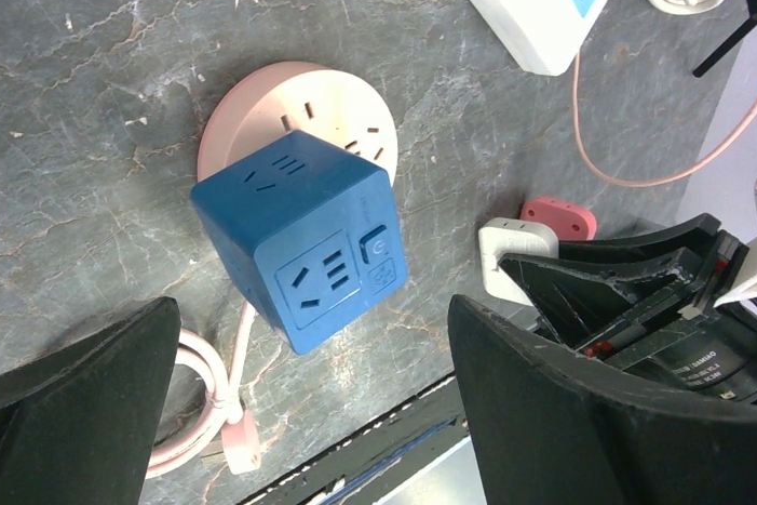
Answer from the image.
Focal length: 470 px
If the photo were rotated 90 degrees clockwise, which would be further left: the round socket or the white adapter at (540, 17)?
The round socket
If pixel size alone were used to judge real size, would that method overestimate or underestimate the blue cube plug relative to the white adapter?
Overestimate
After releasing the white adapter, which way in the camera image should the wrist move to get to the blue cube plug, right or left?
Left
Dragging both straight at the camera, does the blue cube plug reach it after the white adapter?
No
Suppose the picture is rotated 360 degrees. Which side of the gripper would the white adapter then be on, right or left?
Right
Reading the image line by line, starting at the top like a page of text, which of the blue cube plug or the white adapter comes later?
The blue cube plug
